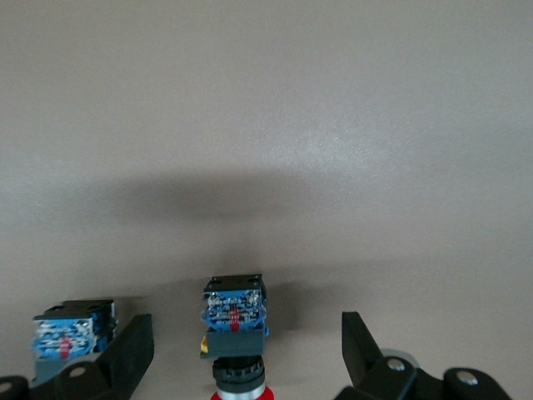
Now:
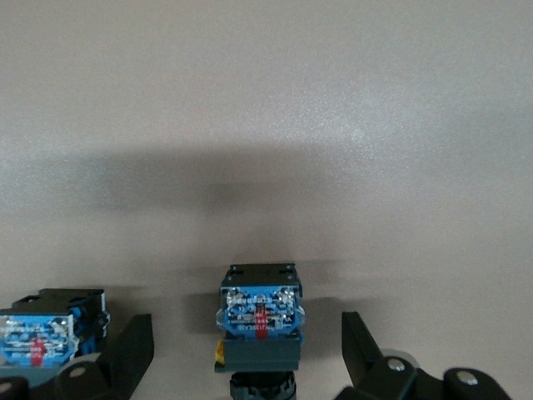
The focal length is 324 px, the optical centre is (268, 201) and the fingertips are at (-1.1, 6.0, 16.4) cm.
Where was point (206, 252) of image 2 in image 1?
[193, 266]
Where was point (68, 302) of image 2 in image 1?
[87, 309]
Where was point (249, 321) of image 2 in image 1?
[225, 317]
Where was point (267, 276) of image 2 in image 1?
[239, 283]
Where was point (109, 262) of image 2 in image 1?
[118, 277]
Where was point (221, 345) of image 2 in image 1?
[205, 337]
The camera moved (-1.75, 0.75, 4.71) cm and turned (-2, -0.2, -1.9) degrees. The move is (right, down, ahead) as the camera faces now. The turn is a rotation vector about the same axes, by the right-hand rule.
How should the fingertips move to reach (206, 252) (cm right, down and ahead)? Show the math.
In image 1: (193, 266)
Lens distortion: small
Without the rotation = (193, 266) rotated by (2, 0.2, 1.9) degrees = (193, 252)
Disparity in x = 193 − 206 = -13 px
Pixels from centre = 193 − 268 = -75 px
Depth = (focal length × move right − pixels from centre × move ahead) / disparity = (324 × (-1.75) − (-75) × 4.71) / (-13) = (-567 − (-353.25)) / (-13) = -213.75 / (-13) = 16.4 cm
Right of the camera = (x − centre x) × depth / focal length = (206 − 268) × 16.4 / 324 = -3.1 cm
Down from the camera = (y − centre y) × depth / focal length = (252 − 201) × 16.4 / 324 = 2.6 cm
From the fingertips = (right, down, depth) − fingertips = (-3.1, 2.6, 16.4) − (-1.1, 6.0, 16.4) = (-2.0, -3.4, 0.0) cm
If I closed now, would that point be between the fingertips? no
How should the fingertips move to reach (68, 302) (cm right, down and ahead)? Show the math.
In image 1: (87, 309)
Lens distortion: small
Without the rotation = (87, 309) rotated by (2, 0.2, 1.9) degrees = (87, 290)
Disparity in x = 87 − 68 = 19 px
Pixels from centre = 87 − 268 = -181 px
Depth = (focal length × move right − pixels from centre × move ahead) / disparity = (324 × (-1.75) − (-181) × 4.71) / 19 = (-567 − (-852.51)) / 19 = 285.51 / 19 = 15.0 cm
Right of the camera = (x − centre x) × depth / focal length = (68 − 268) × 15.0 / 324 = -9.3 cm
Down from the camera = (y − centre y) × depth / focal length = (302 − 201) × 15.0 / 324 = 4.7 cm
From the fingertips = (right, down, depth) − fingertips = (-9.3, 4.7, 15.0) − (-1.1, 6.0, 16.4) = (-8.2, -1.3, -1.4) cm
If I closed now, would that point be between the fingertips? no
